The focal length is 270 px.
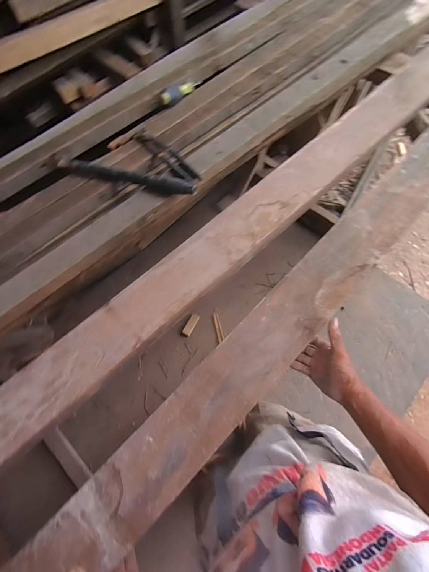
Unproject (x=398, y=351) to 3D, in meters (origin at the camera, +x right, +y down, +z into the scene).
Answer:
(0.884, 0.314, 1.282)

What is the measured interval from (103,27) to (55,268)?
87.8 cm

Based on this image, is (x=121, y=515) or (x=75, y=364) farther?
(x=75, y=364)

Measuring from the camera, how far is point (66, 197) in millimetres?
617

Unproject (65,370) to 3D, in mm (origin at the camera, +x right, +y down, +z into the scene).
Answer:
(-272, 155, 490)

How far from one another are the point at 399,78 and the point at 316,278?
616mm

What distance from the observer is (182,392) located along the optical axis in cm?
47.7

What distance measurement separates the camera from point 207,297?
132.5 centimetres

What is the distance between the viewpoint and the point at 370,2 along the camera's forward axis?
76.6 cm

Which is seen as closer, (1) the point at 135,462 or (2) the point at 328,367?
(1) the point at 135,462

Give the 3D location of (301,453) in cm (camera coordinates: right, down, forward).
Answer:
(14.0, 27.1, 43.3)

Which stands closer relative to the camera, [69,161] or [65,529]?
[65,529]

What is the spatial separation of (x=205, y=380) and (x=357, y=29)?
1024 mm

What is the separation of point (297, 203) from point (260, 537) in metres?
0.572

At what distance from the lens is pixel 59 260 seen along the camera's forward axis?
21.43 inches

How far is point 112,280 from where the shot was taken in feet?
4.769

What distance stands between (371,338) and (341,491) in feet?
3.808

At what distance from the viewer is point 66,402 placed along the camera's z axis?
18.72 inches

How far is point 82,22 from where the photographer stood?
82.7 centimetres

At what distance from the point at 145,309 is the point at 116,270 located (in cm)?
100.9

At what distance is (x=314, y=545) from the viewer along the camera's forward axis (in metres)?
0.223

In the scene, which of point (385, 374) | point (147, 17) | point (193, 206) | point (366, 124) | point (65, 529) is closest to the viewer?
point (65, 529)

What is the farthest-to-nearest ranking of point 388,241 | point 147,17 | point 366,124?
point 147,17 → point 366,124 → point 388,241
